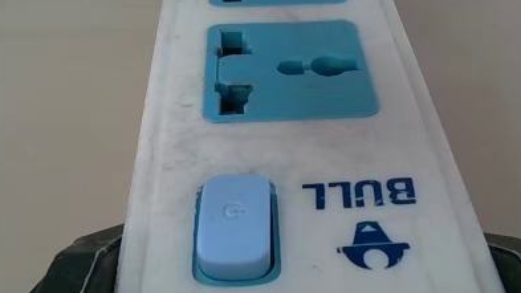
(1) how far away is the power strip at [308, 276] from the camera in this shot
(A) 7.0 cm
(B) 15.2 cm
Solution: A
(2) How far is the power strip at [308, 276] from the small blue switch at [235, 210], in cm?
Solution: 1.4 cm.
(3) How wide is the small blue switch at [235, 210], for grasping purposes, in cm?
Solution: 1.0 cm.
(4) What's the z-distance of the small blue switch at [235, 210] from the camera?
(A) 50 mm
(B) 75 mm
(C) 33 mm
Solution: B
